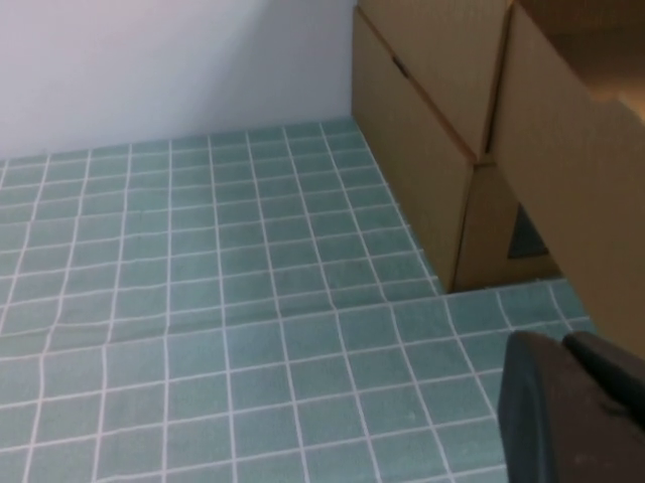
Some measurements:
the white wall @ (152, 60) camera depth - 73.2 cm.
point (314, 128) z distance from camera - 80.4 cm.
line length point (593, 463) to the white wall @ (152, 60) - 74.1 cm.
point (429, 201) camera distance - 56.6 cm.
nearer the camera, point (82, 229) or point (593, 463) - Point (593, 463).
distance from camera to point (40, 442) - 45.4 cm.
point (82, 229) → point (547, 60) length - 48.7 cm.
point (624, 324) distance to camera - 33.7 cm.
